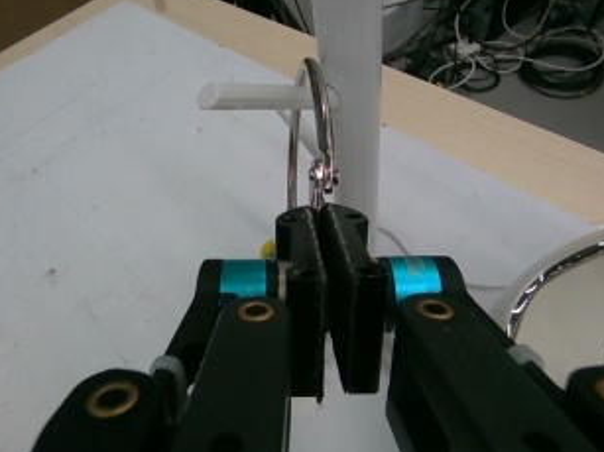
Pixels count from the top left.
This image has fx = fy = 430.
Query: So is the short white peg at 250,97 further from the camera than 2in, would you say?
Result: Yep
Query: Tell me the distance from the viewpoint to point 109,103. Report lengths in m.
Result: 0.387m or so.
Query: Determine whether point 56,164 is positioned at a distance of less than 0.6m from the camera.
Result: Yep
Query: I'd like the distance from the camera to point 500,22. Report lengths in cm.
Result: I'd estimate 149.5cm.
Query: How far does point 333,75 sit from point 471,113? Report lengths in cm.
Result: Roughly 22.9cm.
